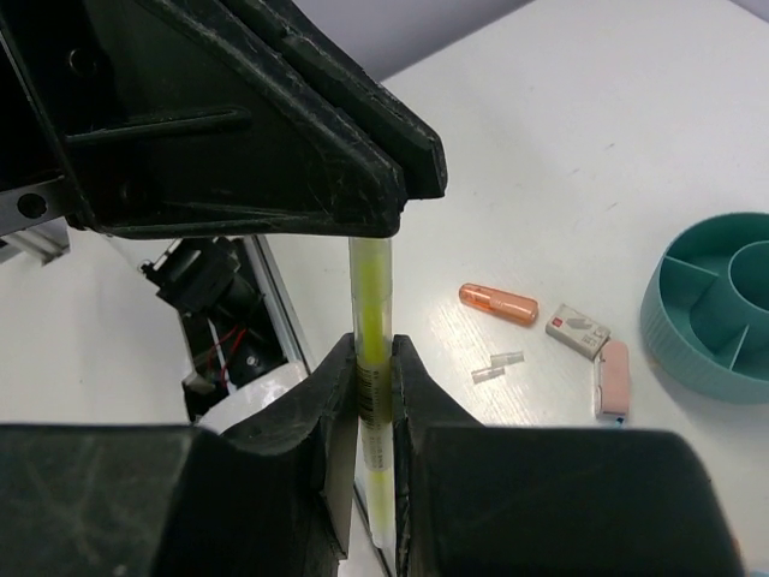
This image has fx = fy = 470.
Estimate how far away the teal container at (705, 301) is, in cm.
39.6
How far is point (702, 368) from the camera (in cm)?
36.2
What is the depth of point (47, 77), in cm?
9.9
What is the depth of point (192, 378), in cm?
55.4
